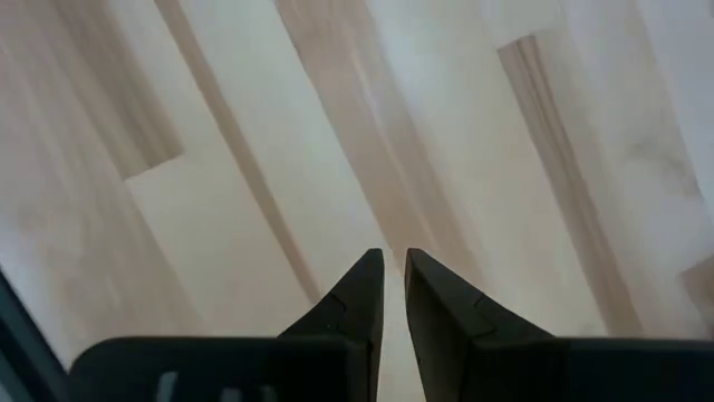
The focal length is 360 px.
### distance camera point (x=65, y=334)
I need it in cm.
about 14.3 cm

### Camera distance of point (x=650, y=137), in cm?
about 19.6 cm

### Point (x=425, y=323) is how far from the camera, in cm?
about 8.4 cm

### Please report the distance between the lens and point (x=474, y=214). I need it in cm.
about 17.7 cm

### Check whether the distance from the camera to point (x=283, y=237) exceeds 8 cm. Return a boolean.
true

### How far into the scene is point (x=492, y=199), counting from the camera, in cm?
about 17.8 cm

